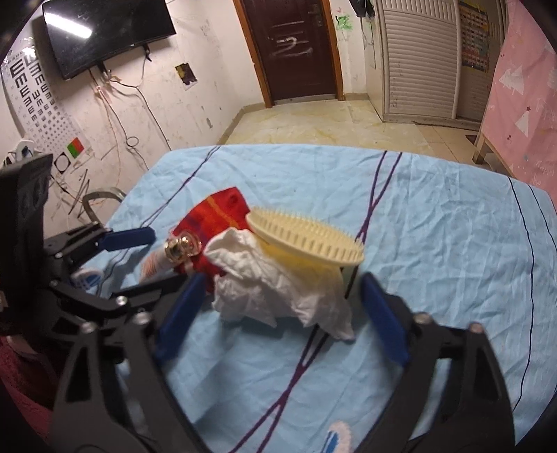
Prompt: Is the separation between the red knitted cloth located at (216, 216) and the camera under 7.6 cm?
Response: no

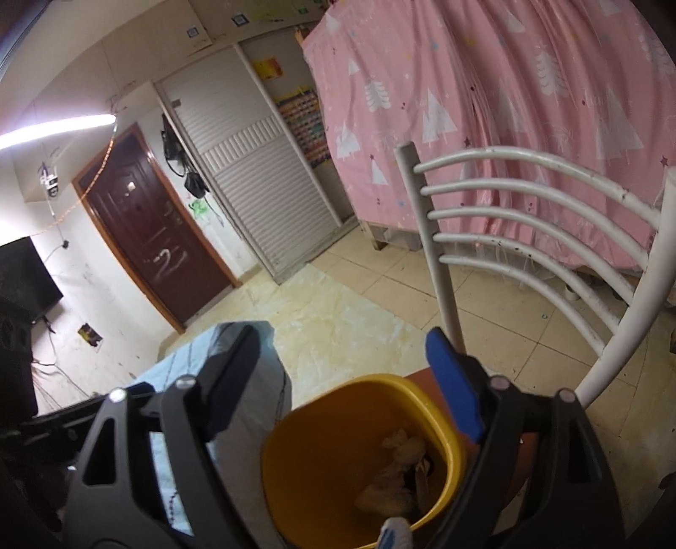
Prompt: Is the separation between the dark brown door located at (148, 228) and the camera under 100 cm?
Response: no

